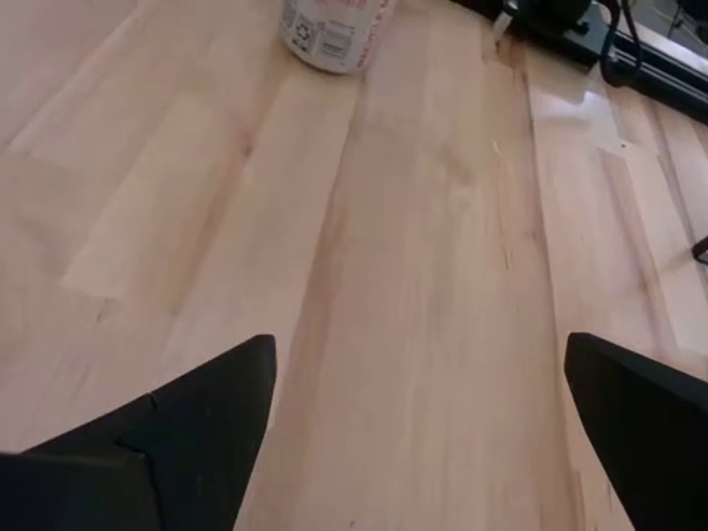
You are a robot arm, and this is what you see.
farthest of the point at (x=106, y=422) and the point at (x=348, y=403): The point at (x=348, y=403).
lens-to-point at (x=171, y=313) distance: 19 cm.
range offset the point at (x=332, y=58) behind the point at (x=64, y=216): 10 cm.
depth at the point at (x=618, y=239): 32 cm.
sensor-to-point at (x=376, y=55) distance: 34 cm.
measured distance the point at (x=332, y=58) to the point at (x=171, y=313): 19 cm.
